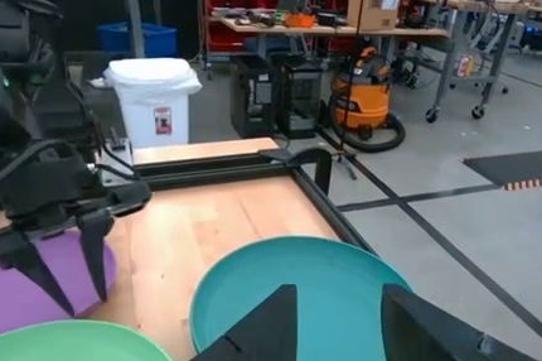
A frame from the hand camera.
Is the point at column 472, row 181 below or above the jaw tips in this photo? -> The point at column 472, row 181 appears above the jaw tips in the photo.
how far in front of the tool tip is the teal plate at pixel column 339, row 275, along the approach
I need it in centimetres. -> 35.5 cm from the fingertips.
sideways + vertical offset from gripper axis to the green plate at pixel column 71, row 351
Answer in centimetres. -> Go 23.5 cm left and 19.6 cm down.
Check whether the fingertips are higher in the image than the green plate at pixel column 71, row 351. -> Yes.
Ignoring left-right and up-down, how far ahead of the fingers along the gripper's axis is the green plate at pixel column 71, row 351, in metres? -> Roughly 0.235 m.
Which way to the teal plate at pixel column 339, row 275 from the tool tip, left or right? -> That's right.
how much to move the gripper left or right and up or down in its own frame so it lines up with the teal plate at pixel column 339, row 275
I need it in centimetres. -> You'd move 4.0 cm right and 17.3 cm down.
